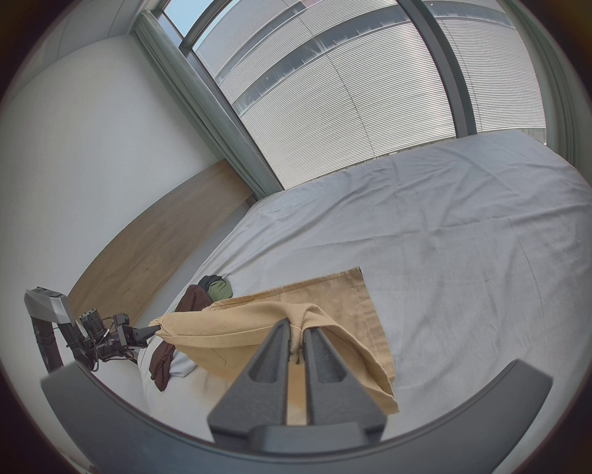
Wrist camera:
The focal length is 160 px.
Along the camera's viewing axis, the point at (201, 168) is 110.0 centimetres out.
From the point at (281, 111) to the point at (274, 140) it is 21.3 centimetres.
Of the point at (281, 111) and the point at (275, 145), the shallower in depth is the point at (281, 111).
